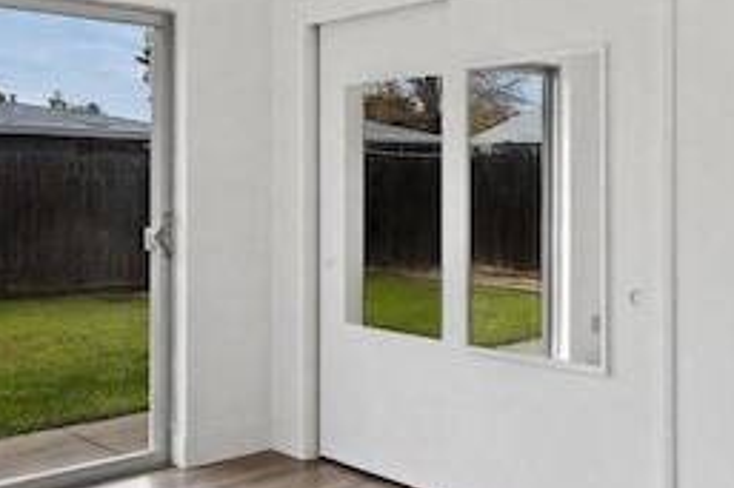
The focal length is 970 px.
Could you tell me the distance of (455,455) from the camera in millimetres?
3993

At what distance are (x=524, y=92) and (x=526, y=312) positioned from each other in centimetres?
84

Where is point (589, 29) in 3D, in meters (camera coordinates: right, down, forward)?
(0.79, -0.75, 3.44)

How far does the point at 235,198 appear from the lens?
188 inches

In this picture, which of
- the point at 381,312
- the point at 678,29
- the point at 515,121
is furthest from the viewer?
the point at 381,312

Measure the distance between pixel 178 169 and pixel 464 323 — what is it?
5.22ft

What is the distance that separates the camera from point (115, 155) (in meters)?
4.50

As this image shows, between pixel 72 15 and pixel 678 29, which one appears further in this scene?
pixel 72 15

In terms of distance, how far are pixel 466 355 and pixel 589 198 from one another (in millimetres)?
881

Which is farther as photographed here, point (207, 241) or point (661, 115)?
point (207, 241)

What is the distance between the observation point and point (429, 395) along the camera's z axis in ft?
13.8

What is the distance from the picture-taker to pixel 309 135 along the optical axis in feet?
15.5

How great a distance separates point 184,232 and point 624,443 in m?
2.27

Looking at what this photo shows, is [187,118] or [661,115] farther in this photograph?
[187,118]

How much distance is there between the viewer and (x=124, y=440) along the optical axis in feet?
15.2

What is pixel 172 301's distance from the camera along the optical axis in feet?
15.2

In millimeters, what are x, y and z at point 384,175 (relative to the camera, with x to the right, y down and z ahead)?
(80, -310, 4446)

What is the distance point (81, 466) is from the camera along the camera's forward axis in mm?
4384

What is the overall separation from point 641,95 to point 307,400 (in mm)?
2288

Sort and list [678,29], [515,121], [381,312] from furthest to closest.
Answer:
[381,312]
[515,121]
[678,29]

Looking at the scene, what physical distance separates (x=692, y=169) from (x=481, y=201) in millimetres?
1015

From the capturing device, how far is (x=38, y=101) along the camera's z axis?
4.26 metres

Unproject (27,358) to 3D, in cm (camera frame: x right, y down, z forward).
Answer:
(-149, 50, 427)
